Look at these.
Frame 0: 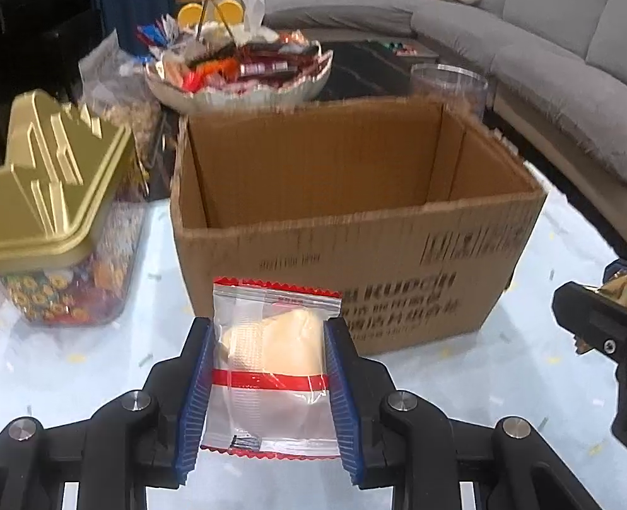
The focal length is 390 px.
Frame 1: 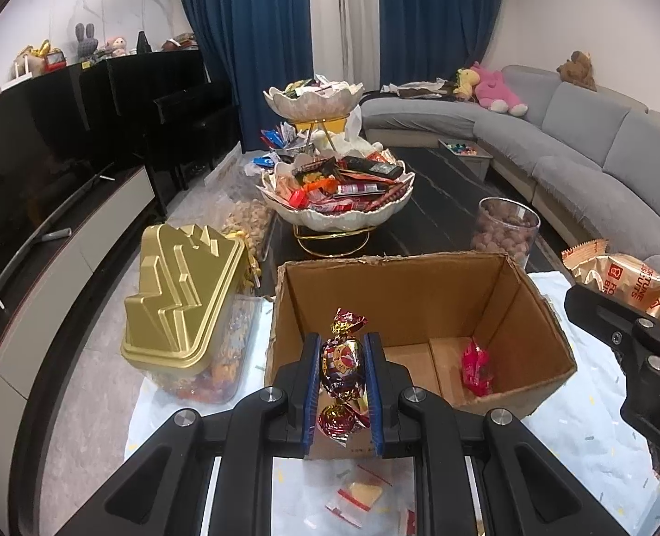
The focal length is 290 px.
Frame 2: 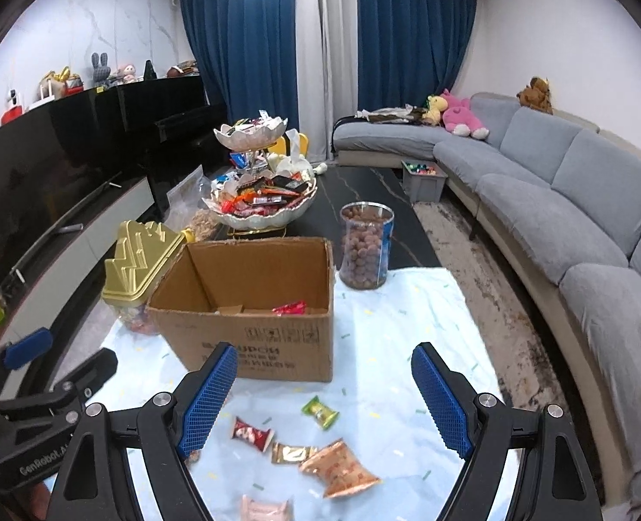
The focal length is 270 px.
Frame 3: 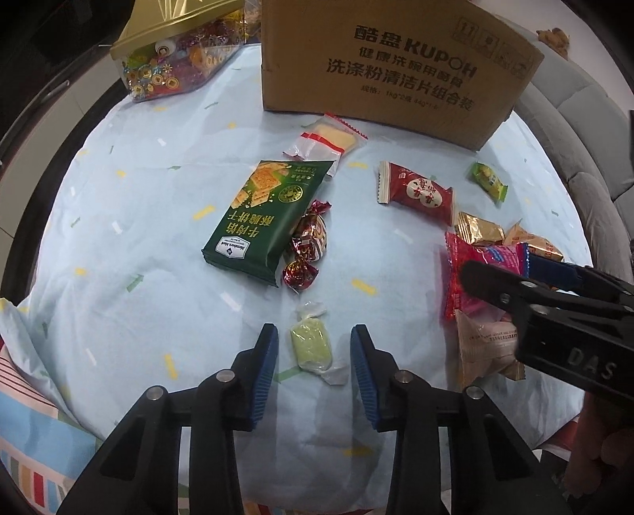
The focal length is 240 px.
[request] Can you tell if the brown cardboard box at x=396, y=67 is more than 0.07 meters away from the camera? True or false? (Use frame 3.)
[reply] True.
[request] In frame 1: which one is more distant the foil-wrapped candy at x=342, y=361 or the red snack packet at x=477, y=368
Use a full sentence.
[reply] Between the foil-wrapped candy at x=342, y=361 and the red snack packet at x=477, y=368, the more distant from the lens is the red snack packet.
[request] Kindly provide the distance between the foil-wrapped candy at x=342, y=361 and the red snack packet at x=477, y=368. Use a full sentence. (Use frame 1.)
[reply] The distance from the foil-wrapped candy at x=342, y=361 to the red snack packet at x=477, y=368 is 0.230 meters.
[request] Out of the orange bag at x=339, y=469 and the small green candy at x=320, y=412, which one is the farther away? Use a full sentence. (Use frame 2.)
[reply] Depth comparison of the orange bag at x=339, y=469 and the small green candy at x=320, y=412: the farther is the small green candy.
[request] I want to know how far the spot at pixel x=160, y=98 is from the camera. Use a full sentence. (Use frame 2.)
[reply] The distance between the lens and the spot at pixel x=160, y=98 is 1.598 meters.
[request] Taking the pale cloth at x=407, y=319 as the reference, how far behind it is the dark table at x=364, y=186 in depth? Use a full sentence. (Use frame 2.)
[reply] Compared with the pale cloth at x=407, y=319, the dark table at x=364, y=186 is farther from the lens by 0.484 meters.
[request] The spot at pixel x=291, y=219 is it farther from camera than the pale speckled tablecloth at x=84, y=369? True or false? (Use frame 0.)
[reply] True.
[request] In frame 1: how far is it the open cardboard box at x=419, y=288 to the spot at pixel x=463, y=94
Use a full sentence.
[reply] distance from the open cardboard box at x=419, y=288 to the spot at pixel x=463, y=94 is roughly 2.330 meters
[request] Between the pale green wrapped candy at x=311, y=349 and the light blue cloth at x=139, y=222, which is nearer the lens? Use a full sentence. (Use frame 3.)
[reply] Measured from the camera, the closer of the light blue cloth at x=139, y=222 and the pale green wrapped candy at x=311, y=349 is the pale green wrapped candy.
